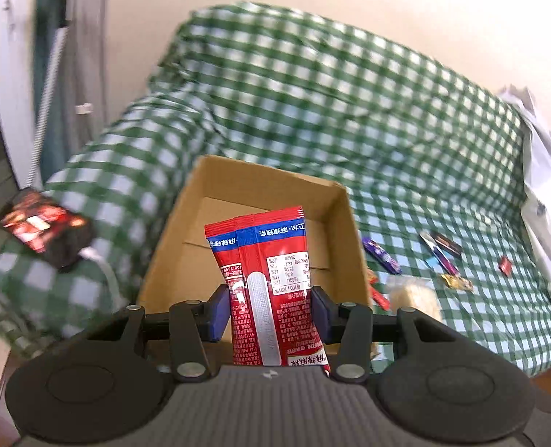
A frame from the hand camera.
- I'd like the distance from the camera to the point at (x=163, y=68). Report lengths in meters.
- About 0.673 m.
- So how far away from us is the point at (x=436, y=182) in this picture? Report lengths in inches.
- About 30.1 in.
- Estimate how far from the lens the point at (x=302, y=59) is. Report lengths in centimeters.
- About 61.3 cm.
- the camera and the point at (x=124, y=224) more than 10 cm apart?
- Yep.
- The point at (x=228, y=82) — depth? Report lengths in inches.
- About 25.0 in.
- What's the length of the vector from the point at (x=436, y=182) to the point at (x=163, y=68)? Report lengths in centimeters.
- About 92.9 cm.
